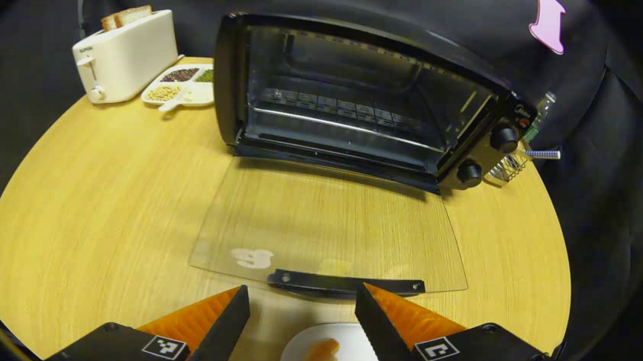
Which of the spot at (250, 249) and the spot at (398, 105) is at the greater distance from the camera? the spot at (398, 105)
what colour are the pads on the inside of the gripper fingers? Orange
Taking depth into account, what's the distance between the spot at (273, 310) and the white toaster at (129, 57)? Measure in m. 0.461 m
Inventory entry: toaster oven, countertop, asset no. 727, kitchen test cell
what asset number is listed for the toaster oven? The toaster oven is listed as asset no. 727.
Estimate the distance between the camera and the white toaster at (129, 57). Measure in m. 0.256 m
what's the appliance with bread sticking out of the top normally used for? It's used for toasting slices of bread.
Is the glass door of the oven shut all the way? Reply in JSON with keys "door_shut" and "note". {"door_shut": false, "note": "The glass door is folded down open in front of the oven."}
